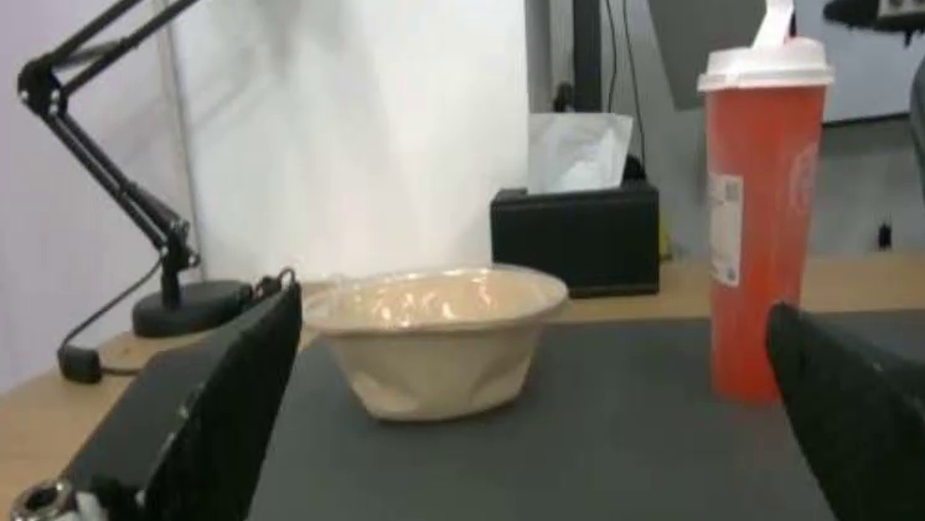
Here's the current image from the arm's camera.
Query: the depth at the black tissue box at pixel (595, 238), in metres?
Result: Somewhere near 0.710 m.
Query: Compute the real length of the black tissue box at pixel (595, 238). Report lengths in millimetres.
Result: It comes to about 194 mm.
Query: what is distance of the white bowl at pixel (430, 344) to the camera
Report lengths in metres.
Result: It's about 0.427 m away.
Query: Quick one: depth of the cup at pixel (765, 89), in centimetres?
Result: The cup at pixel (765, 89) sits about 39.0 cm away.
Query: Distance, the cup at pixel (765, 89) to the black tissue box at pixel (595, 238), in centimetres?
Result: Approximately 32.7 cm.
